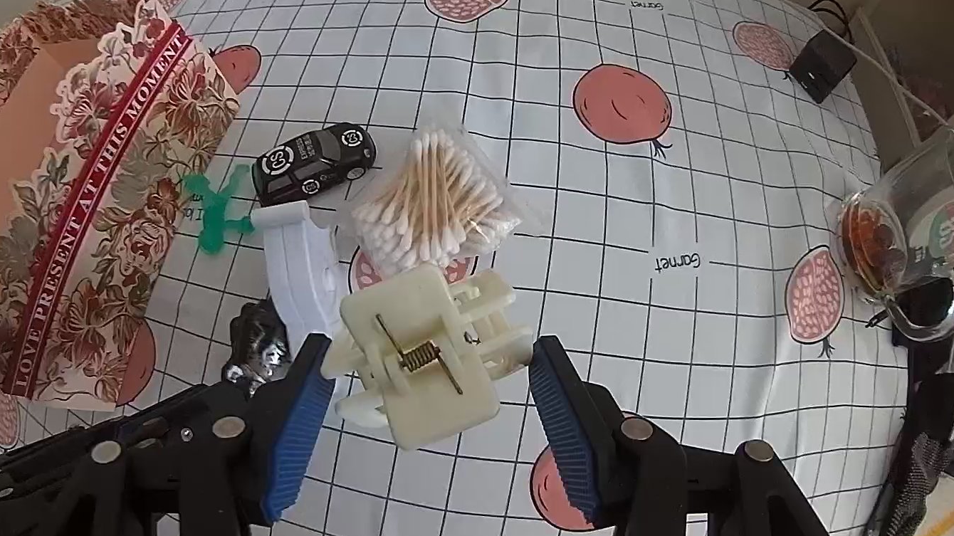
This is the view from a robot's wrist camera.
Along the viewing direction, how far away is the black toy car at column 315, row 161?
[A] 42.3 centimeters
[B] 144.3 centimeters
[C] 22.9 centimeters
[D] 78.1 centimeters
[C] 22.9 centimeters

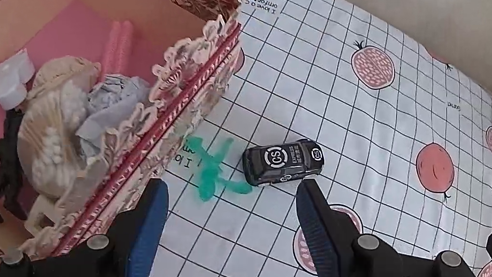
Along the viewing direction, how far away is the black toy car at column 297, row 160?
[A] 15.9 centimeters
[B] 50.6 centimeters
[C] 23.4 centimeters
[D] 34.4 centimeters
[C] 23.4 centimeters

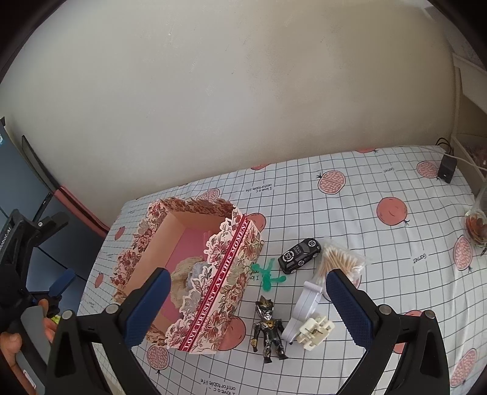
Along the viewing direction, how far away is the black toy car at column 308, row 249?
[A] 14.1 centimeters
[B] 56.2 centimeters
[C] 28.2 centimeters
[C] 28.2 centimeters

